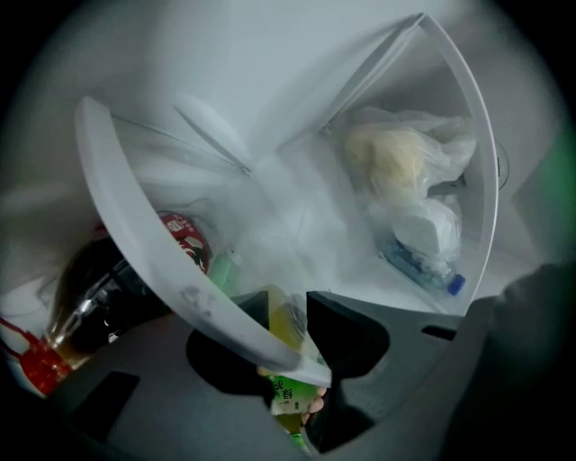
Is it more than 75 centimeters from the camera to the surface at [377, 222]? no
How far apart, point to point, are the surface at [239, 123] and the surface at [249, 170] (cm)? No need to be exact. about 17 centimeters
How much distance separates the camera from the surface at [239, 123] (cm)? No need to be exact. about 11 centimeters
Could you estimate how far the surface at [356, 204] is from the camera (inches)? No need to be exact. about 13 inches
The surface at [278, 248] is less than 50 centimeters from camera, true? yes
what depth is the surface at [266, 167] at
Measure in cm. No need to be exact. about 28 centimeters
